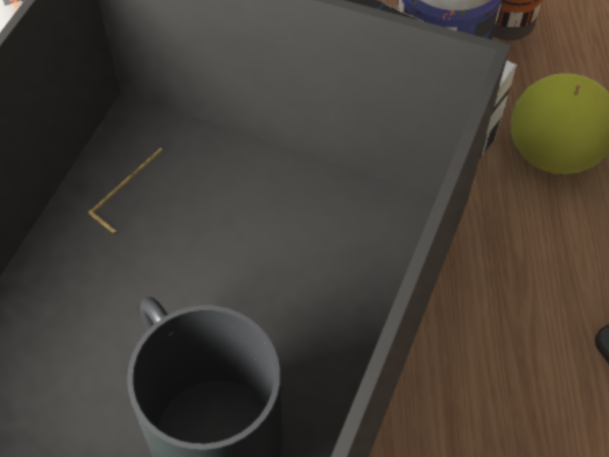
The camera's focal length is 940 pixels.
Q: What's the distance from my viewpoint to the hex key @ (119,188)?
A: Roughly 0.716m
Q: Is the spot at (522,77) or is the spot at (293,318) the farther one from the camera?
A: The spot at (522,77)
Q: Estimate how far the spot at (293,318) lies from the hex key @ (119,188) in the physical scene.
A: Roughly 0.173m
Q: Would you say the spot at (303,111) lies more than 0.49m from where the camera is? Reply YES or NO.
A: YES
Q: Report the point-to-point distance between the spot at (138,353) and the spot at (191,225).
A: Roughly 0.188m
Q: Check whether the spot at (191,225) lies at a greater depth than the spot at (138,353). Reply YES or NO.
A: YES
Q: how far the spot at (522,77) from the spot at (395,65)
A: Roughly 0.203m
